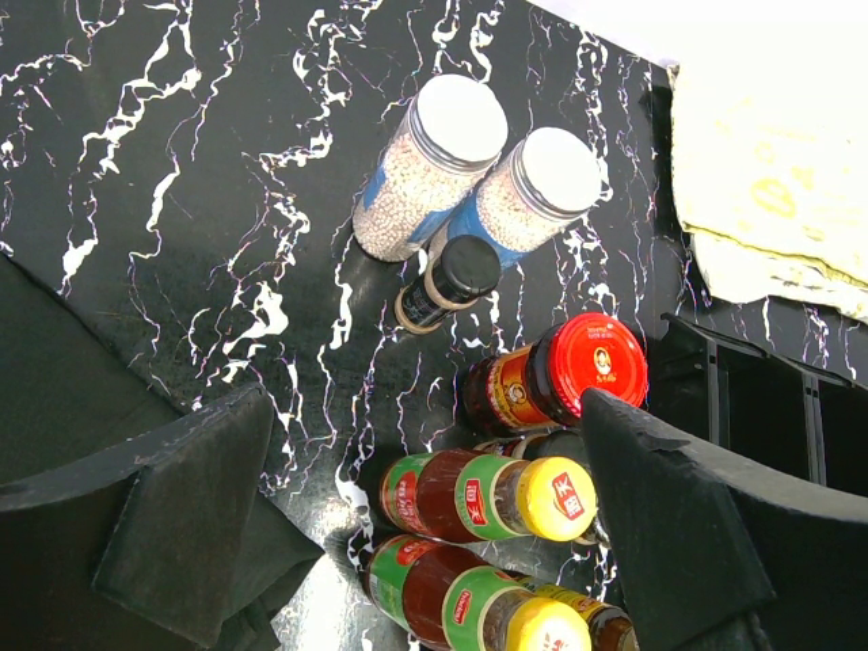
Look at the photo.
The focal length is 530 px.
**Question:** By how much, and which way, is the red-lidded jar seen at 525,389 off to the side of the gripper?
**Answer:** Looks like 2.3 in right.

**Question:** Camera distance of the red-lidded jar seen at 525,389?
**Answer:** It's about 13.1 in away.

**Question:** How far laterally do the gripper fingers have to travel to be aligned with the red lid seen at 594,353?
**Answer:** 3.7 in right, more or less.

**Question:** How much reach is still needed along the approach axis to get level with the red lid seen at 594,353?
**Answer:** I'd say 4.2 in.

